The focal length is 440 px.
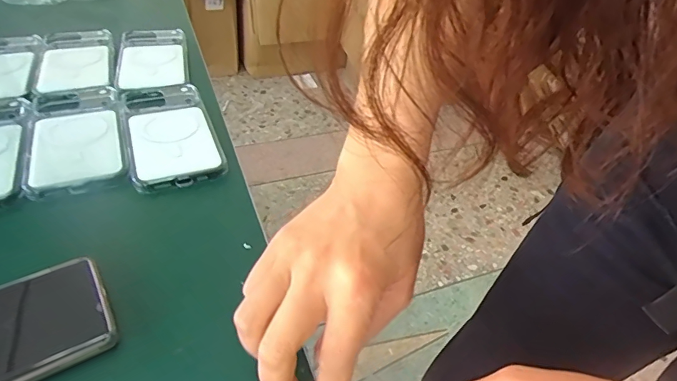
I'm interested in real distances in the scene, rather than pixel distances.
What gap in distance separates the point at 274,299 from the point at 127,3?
28.56 inches

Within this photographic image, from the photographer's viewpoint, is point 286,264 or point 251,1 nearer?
point 286,264

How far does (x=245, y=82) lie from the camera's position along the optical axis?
2.049 metres

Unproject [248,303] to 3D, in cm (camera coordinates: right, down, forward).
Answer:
(-4.5, 5.7, 22.1)

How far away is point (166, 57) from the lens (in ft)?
1.797

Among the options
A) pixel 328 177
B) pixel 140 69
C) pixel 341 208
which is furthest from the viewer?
pixel 328 177

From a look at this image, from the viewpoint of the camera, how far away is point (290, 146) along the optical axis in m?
1.728

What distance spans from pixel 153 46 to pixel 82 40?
94 mm

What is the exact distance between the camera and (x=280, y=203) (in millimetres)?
1471

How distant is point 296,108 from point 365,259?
1.770 m

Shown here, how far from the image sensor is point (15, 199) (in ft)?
1.166

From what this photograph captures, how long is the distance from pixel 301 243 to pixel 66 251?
0.237 m

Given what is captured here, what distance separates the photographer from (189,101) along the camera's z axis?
1.552 feet

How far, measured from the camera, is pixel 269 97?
199.1cm

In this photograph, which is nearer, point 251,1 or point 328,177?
point 328,177

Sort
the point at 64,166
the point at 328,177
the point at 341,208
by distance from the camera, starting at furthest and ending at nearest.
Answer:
the point at 328,177
the point at 64,166
the point at 341,208

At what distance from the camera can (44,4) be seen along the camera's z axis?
2.226ft

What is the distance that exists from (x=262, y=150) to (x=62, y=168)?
1.298 m

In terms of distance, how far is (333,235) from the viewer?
229mm

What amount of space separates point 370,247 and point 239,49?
6.557 feet

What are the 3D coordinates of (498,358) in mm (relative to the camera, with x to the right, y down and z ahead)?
(131, 137, 359)

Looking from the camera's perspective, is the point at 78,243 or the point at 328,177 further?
the point at 328,177

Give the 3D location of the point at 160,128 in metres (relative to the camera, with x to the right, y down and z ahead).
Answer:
(-0.175, -0.061, 0.434)
